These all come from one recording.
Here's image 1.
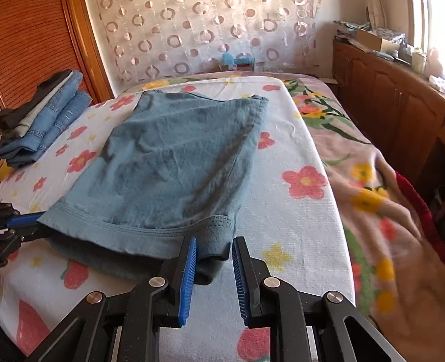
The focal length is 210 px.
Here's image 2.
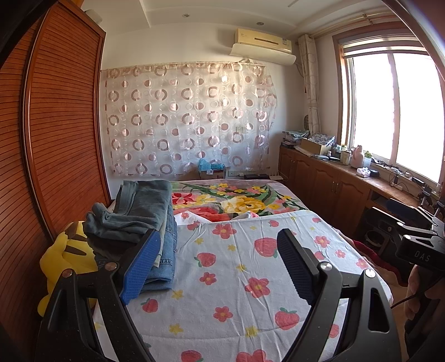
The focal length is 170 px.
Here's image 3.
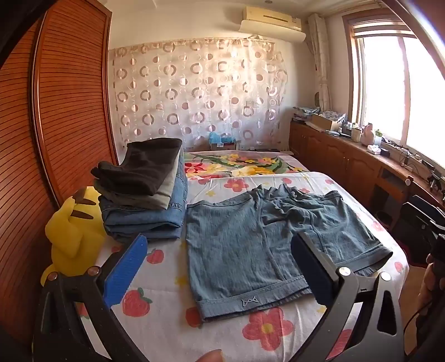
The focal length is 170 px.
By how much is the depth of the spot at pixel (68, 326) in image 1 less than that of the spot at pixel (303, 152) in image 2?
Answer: 186.0 centimetres.
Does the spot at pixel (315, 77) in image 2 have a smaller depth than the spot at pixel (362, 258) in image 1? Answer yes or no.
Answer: No.
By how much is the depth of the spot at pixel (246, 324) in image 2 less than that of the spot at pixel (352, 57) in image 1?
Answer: 140.8 centimetres.
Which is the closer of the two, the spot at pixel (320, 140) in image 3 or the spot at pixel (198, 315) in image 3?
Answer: The spot at pixel (198, 315) in image 3.
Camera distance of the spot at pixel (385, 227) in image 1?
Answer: 40.1 centimetres.
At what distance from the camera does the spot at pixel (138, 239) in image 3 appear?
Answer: 10.3 centimetres.
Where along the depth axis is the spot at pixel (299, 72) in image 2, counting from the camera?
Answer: 199.4 centimetres.
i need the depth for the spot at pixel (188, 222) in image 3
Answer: 39.4 centimetres.
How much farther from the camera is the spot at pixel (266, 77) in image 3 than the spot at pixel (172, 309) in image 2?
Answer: 184.0 centimetres.
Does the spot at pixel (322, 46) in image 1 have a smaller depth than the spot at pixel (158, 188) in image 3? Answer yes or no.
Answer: No.
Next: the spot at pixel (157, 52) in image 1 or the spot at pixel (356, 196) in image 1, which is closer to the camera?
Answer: The spot at pixel (356, 196) in image 1.
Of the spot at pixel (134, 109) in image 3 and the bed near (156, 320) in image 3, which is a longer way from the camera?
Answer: The spot at pixel (134, 109) in image 3.
